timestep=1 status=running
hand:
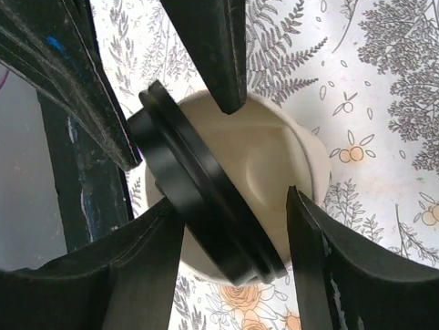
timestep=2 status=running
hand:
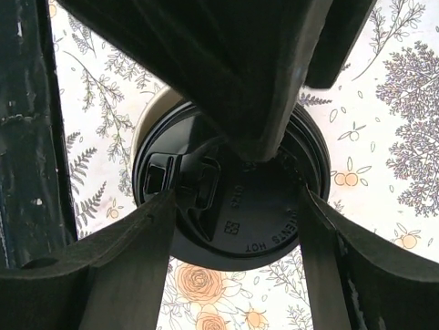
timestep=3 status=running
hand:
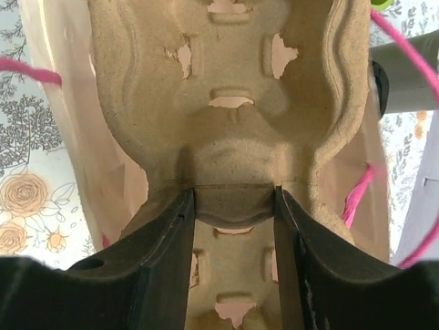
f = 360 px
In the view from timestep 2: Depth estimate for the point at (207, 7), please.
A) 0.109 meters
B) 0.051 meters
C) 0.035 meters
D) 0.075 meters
D)
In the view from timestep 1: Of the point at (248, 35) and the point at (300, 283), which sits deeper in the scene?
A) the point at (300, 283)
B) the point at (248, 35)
B)
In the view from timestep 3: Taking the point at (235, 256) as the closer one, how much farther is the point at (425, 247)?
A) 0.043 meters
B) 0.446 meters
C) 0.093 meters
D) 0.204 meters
B)
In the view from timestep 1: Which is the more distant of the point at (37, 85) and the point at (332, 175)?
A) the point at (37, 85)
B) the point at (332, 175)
B)
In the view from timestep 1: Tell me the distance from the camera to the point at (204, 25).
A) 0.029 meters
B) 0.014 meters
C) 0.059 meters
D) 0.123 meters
D)
